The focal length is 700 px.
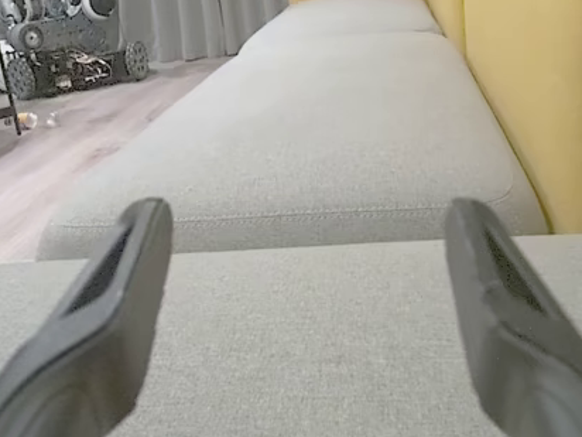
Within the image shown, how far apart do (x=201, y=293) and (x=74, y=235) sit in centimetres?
34.8

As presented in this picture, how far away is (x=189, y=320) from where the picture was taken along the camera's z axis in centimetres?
44.5

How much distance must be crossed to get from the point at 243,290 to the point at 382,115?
509 mm

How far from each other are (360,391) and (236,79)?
0.988 m

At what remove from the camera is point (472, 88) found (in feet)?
3.686

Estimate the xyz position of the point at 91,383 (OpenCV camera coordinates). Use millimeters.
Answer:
(-25, 21, 89)

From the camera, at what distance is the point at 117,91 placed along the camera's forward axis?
3.241m

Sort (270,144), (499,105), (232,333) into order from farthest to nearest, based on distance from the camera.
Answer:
(499,105)
(270,144)
(232,333)

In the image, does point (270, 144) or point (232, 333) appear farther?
point (270, 144)

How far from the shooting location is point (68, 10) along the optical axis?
3485 millimetres

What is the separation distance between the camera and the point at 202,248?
0.758m

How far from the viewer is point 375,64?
1261 millimetres

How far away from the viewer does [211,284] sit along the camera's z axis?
0.495 meters

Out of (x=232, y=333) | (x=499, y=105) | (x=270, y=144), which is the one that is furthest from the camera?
(x=499, y=105)

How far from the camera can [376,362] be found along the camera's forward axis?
0.378 m

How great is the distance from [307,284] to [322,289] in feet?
0.041

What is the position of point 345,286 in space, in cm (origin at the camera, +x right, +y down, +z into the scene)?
(3.7, 4.5, 47.0)

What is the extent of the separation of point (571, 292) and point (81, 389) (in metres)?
0.395

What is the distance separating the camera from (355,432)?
0.330 meters

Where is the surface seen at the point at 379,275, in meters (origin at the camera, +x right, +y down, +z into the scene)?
(0.061, 0.038, 0.479)

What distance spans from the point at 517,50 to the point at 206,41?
315.9 centimetres
